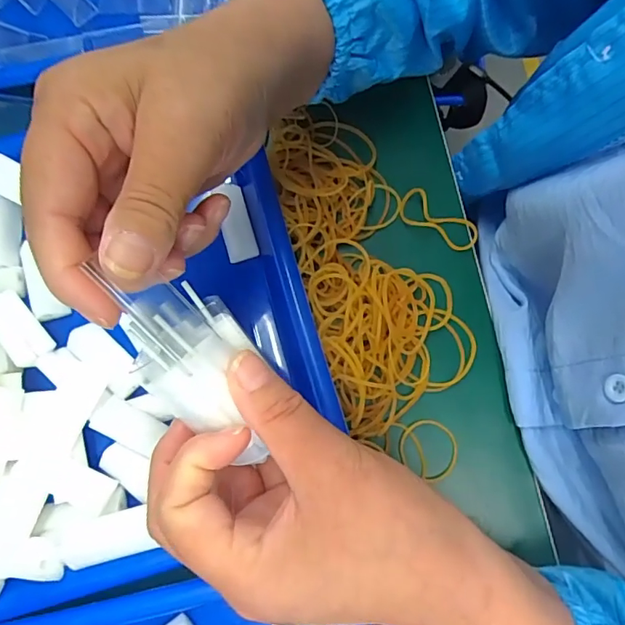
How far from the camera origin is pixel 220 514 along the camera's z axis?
0.572ft

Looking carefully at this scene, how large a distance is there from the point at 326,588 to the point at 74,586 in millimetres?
142

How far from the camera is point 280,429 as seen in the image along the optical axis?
176 millimetres

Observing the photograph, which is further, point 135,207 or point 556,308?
point 556,308

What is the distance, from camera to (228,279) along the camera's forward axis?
29.1 cm

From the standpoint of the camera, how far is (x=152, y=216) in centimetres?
16.1

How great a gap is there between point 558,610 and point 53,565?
0.221m

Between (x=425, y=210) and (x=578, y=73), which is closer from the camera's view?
(x=578, y=73)

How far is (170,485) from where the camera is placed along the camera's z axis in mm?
175

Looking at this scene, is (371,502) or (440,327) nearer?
(371,502)

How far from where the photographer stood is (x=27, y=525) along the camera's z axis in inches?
9.33

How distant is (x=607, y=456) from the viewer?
0.739ft

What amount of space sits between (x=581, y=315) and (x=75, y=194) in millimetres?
217

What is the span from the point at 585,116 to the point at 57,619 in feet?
1.072

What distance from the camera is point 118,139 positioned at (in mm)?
167

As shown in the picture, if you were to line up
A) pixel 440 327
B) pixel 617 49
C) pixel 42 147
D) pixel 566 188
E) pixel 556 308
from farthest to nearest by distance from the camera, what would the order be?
pixel 440 327
pixel 556 308
pixel 566 188
pixel 617 49
pixel 42 147

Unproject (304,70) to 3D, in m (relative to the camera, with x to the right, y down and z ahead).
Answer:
(-0.004, -0.114, 0.229)

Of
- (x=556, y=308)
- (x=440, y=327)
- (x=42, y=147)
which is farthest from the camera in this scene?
(x=440, y=327)

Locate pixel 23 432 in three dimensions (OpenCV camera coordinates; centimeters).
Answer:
(-15.3, 6.3, 25.8)

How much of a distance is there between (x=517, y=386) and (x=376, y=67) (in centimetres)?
19.0

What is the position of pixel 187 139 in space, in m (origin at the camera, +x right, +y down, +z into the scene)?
(-0.041, -0.057, 0.161)

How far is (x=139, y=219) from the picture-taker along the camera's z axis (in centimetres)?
16.0

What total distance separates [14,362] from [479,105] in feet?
1.890
